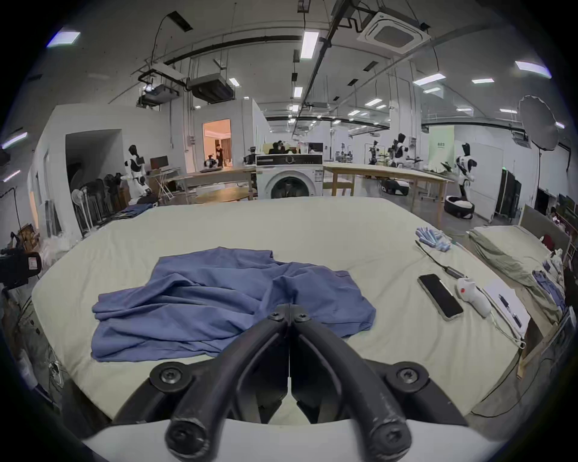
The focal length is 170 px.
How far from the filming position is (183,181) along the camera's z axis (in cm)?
141.1

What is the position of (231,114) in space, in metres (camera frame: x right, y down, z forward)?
(-2.065, -4.155, 4.974)

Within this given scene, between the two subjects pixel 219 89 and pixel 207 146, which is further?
pixel 207 146

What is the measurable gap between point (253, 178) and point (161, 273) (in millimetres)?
1349

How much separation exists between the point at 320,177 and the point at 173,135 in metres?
5.955

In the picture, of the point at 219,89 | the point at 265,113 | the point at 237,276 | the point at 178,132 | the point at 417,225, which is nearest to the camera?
the point at 237,276

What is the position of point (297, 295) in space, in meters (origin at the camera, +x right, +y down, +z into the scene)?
(0.013, 0.102, 0.259)

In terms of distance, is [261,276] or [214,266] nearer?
[261,276]

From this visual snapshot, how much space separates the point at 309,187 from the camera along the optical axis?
1.478 m

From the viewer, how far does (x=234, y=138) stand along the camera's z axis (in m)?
5.381

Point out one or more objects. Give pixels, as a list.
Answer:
- phone [440,296]

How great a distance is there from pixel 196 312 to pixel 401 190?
14.663 feet

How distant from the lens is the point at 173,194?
4.274m

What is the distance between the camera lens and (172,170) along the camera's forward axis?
4219 millimetres

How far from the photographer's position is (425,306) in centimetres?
26.2

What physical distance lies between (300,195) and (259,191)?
367 millimetres

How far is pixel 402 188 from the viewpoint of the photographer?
11.355 ft

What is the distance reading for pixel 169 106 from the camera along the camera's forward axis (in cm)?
393.9
